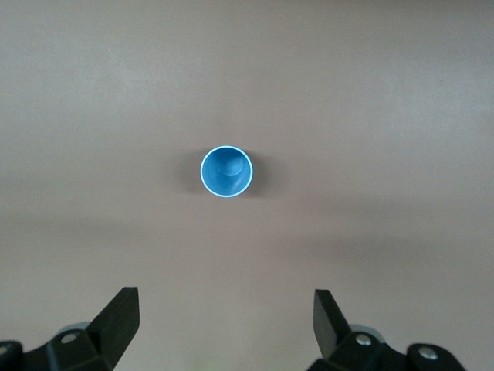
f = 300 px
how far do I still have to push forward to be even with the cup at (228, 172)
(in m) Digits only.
0.396

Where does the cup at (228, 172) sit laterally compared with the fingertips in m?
0.024 left

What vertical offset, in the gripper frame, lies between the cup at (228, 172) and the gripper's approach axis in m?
0.040 up

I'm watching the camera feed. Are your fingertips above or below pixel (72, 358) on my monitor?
above

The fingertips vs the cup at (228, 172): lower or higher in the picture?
lower

